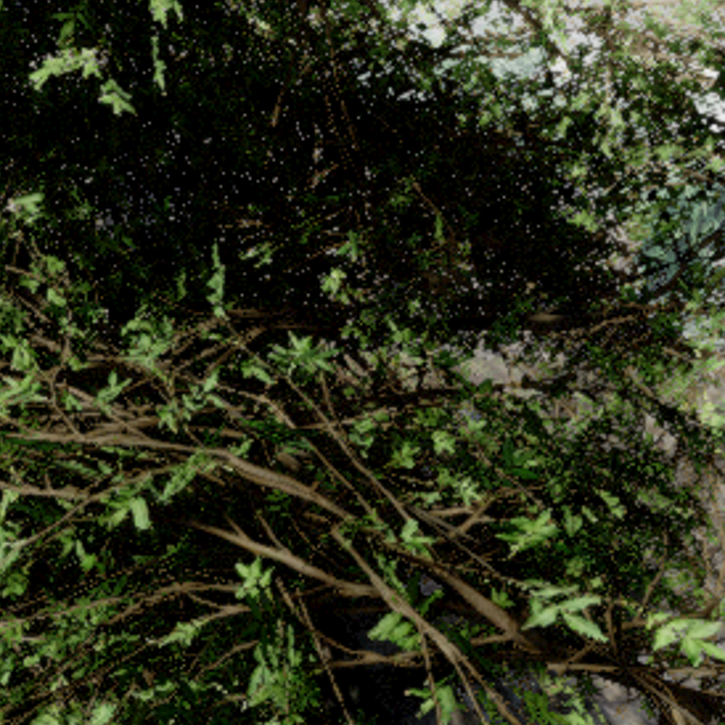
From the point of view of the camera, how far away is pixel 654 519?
10.4ft

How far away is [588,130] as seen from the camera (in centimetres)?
568

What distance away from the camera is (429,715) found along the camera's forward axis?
5818mm

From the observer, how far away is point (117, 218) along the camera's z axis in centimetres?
396

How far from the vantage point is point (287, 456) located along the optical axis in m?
2.76

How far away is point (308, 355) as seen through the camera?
182cm

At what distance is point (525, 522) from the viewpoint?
142 cm
